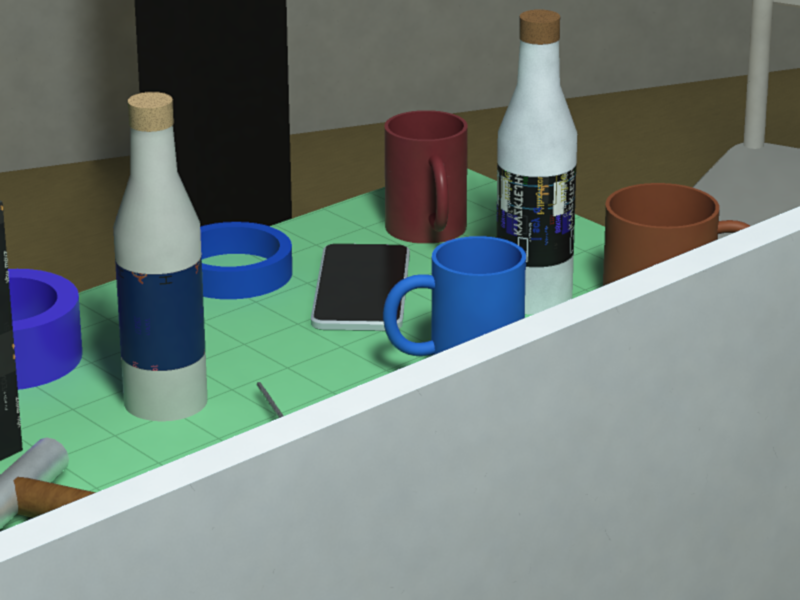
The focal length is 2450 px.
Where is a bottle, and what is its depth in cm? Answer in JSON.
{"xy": [159, 274], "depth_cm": 167.9}
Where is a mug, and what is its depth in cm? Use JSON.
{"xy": [464, 293], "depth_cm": 173.5}
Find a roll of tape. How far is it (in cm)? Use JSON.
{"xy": [245, 275], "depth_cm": 190.0}
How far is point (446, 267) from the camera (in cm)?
178.4
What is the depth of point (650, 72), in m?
4.846
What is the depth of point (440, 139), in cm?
196.4
